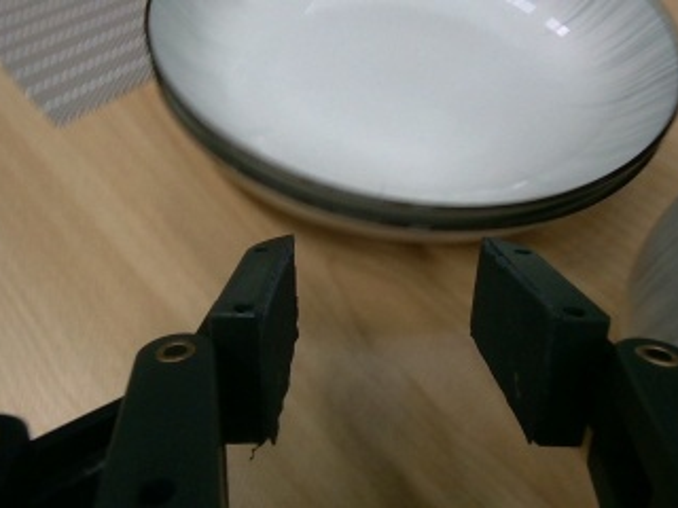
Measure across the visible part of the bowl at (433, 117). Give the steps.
Real size ≈ 14.1 cm
Edge pixels: (179, 117), (672, 117)
Size in pixels = 672 - 179 = 493 px
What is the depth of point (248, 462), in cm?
11.5
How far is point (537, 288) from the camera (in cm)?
7.5
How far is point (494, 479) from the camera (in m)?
0.12
